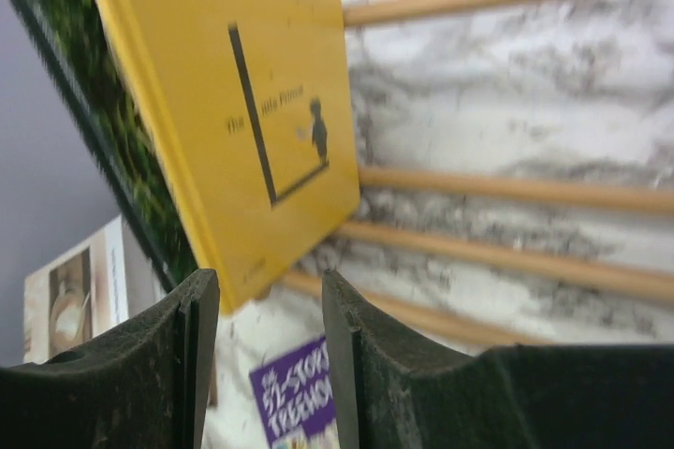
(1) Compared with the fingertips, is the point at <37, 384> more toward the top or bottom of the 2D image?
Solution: The point at <37, 384> is closer to the bottom edge than the fingertips.
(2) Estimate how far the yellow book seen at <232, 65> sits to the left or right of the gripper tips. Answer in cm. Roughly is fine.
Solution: I'd say 2 cm to the left.
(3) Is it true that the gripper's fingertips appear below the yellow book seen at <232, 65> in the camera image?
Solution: Yes.
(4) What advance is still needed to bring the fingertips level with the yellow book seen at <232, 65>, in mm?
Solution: Still 128 mm.
